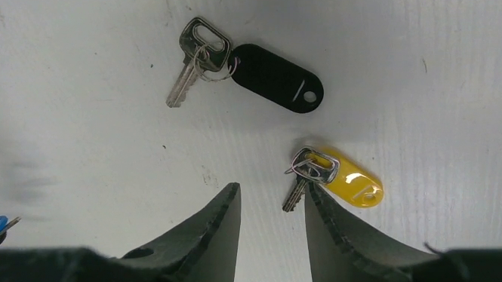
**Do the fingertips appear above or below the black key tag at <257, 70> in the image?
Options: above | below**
below

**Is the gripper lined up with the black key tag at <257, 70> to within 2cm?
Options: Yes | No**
No

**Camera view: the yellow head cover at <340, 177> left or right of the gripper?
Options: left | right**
right

